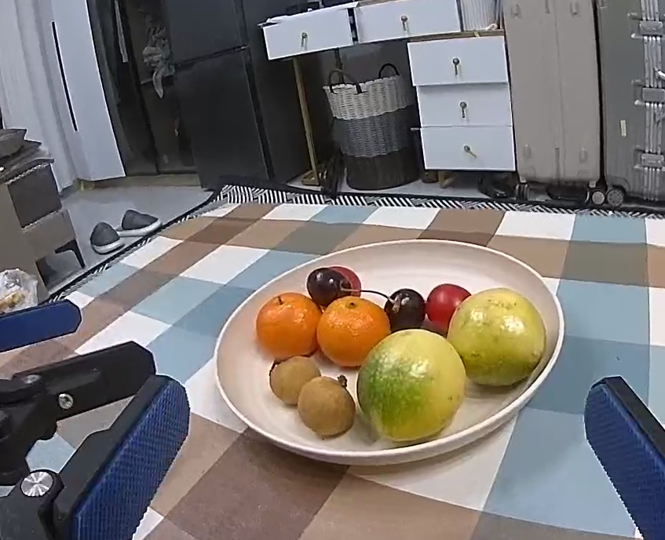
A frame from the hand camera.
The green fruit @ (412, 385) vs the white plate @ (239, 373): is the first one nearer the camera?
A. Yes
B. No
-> A
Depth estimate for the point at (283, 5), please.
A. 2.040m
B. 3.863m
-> A
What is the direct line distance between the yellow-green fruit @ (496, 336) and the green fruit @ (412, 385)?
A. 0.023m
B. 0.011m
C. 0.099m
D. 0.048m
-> D
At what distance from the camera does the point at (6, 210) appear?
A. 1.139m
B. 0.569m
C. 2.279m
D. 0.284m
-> A
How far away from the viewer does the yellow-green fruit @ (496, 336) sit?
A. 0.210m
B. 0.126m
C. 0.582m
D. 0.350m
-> A
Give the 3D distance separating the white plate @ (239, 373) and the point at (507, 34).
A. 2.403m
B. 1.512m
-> B
